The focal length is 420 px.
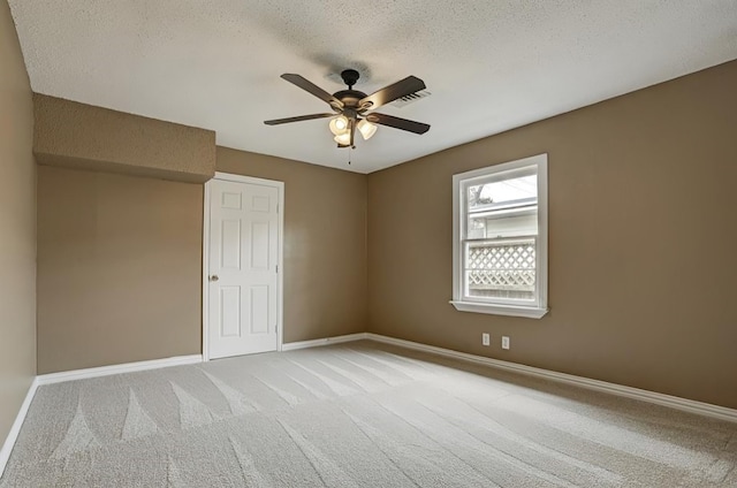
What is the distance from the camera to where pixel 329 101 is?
9.24 ft

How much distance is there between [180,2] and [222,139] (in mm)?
2442

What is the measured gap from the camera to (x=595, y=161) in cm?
364

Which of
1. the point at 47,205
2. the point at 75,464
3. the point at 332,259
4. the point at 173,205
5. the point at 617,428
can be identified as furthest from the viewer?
the point at 332,259

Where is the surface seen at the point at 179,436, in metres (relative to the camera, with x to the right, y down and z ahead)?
(-1.20, 1.22, 2.64)

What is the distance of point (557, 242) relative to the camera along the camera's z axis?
12.8ft

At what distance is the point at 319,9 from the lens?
2338 mm

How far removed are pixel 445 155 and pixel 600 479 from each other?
3.71 m

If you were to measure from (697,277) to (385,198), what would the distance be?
372 cm

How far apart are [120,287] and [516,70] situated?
4149mm

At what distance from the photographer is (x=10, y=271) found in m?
2.51

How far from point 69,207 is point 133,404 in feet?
6.61

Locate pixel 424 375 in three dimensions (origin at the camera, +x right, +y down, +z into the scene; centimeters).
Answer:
(55, 129, 407)

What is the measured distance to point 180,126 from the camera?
416 cm

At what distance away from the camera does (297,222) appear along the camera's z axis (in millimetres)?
5555

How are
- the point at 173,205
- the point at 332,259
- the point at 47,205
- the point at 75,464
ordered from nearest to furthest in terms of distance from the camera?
the point at 75,464
the point at 47,205
the point at 173,205
the point at 332,259

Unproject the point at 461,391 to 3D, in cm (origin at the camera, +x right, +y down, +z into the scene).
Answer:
(79, 126, 355)

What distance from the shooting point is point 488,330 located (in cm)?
451

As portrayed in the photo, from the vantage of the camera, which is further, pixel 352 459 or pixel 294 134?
pixel 294 134

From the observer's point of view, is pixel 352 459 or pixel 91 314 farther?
pixel 91 314

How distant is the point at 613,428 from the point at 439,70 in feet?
9.04

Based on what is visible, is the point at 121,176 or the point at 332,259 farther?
the point at 332,259

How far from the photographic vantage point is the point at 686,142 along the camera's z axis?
3.12 m
